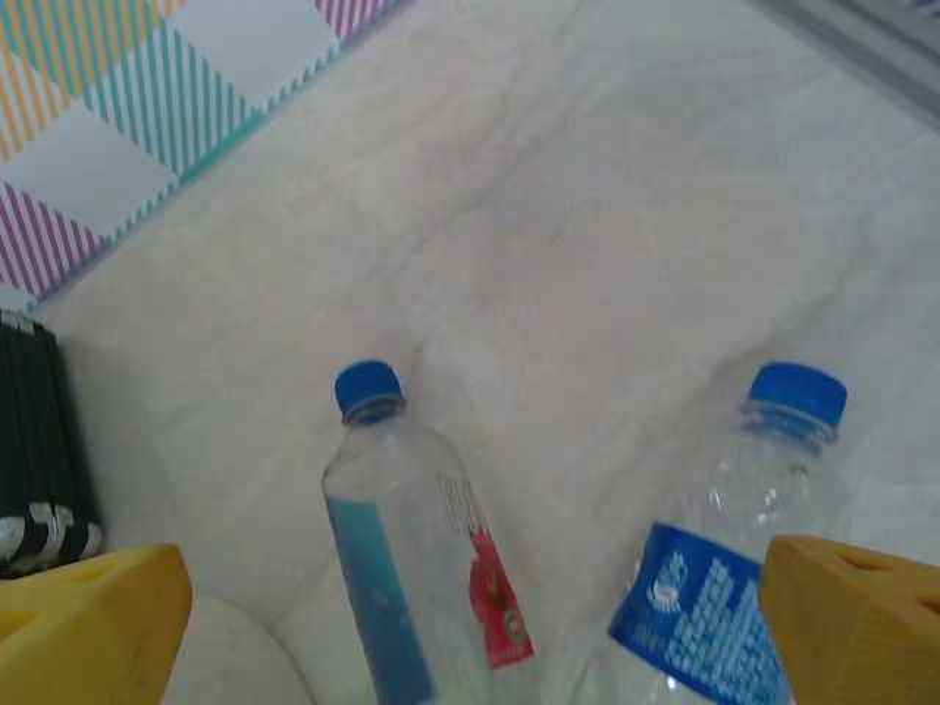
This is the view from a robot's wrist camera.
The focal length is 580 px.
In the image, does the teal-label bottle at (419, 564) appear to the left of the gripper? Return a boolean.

True

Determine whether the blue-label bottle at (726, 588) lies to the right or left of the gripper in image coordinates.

Right

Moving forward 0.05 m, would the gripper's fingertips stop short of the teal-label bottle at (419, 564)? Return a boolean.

True

